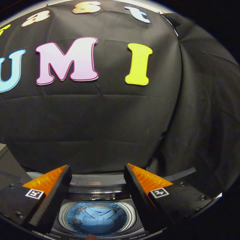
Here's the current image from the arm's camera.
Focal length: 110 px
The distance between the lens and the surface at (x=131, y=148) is 72.2 cm.
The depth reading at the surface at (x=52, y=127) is 51.0 cm.
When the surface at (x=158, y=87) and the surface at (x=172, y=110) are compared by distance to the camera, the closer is the surface at (x=158, y=87).
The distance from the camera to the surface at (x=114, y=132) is 62.9 cm.
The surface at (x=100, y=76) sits 46.2 cm from the camera.
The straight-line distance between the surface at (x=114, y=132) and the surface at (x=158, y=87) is 39.1 cm.
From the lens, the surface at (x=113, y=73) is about 47.1 cm away.
